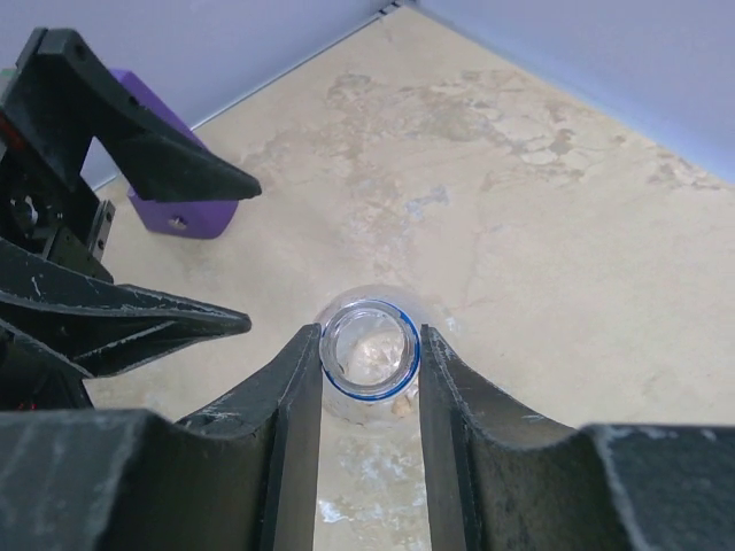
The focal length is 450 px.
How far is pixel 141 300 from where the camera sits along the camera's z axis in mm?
197

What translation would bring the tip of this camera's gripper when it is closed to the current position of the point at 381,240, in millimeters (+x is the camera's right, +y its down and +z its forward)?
(8, -67, 385)

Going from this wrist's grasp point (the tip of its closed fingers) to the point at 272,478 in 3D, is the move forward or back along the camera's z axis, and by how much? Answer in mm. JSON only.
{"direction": "back", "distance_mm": 78}

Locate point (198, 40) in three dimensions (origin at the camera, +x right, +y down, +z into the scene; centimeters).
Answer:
(-26.2, -35.5, 65.7)

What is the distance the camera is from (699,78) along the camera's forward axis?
50.6 cm

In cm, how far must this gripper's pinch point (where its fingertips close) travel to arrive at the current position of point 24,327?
14.3

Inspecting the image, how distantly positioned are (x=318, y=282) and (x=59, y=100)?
327 millimetres

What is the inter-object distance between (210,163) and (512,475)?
252mm

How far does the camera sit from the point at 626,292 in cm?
46.4

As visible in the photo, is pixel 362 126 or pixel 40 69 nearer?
pixel 40 69

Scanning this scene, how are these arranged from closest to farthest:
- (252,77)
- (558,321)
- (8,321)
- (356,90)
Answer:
(8,321)
(558,321)
(356,90)
(252,77)

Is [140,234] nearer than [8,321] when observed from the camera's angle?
No

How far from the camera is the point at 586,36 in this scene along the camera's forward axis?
1.912 ft

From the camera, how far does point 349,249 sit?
535 mm

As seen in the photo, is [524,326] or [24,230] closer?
[24,230]

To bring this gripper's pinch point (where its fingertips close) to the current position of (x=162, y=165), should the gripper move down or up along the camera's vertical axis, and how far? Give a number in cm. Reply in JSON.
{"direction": "up", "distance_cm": 8.4}

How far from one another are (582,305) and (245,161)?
0.472 metres

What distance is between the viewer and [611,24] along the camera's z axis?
549 mm

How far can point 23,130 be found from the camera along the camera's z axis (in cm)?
19.1

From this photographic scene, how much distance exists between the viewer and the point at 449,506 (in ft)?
0.282

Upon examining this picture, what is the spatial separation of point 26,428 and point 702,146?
0.678 meters

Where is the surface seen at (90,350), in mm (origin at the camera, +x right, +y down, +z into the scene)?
(-134, 32, 209)

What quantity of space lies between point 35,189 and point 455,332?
0.366 m

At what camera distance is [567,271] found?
0.485 m

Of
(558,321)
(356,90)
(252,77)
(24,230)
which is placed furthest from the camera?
(252,77)

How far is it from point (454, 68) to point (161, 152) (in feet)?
1.789

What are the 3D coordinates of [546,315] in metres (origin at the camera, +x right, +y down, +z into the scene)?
(0.174, 0.034, 0.463)
